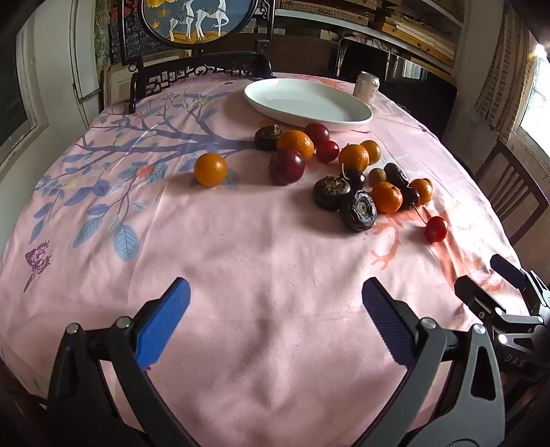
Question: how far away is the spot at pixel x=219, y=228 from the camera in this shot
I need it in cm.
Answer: 19 cm

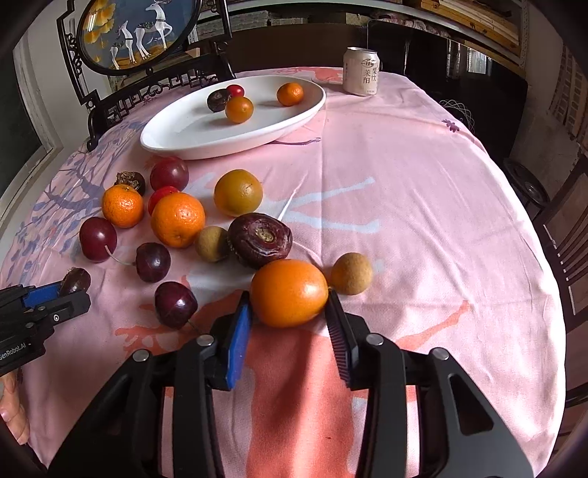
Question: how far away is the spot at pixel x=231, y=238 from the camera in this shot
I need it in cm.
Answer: 13 cm

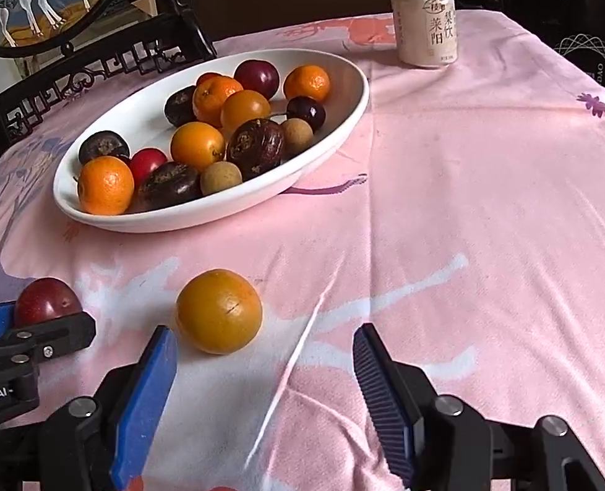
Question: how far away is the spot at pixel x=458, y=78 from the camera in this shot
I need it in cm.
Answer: 30 cm

